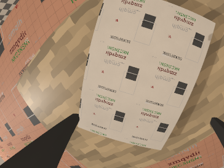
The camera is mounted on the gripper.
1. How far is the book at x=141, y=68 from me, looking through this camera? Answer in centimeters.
Approx. 16.6cm
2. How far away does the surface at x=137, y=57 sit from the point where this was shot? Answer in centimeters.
Approx. 16.4cm
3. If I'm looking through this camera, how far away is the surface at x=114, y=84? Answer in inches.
Approx. 7.2in
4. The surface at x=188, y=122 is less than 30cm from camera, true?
Yes
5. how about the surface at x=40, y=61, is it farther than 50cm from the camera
No
